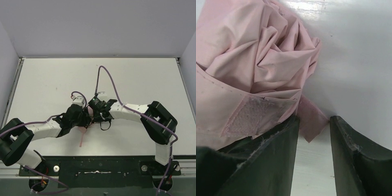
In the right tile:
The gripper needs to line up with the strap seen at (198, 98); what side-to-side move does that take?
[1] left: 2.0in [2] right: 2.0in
1
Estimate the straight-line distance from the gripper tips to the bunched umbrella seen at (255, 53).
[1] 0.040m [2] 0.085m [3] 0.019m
2
